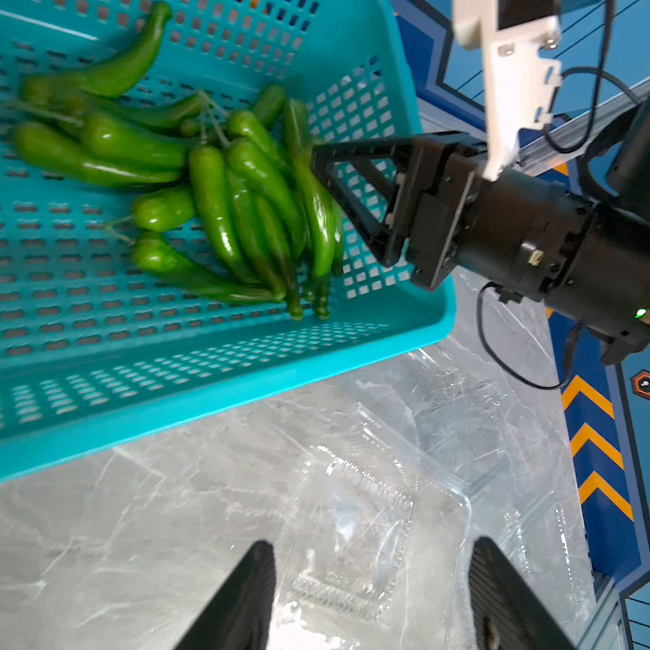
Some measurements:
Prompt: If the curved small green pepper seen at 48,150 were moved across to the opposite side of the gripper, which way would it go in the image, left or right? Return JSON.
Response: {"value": "right"}

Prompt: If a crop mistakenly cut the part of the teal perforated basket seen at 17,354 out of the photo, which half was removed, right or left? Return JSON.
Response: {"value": "left"}

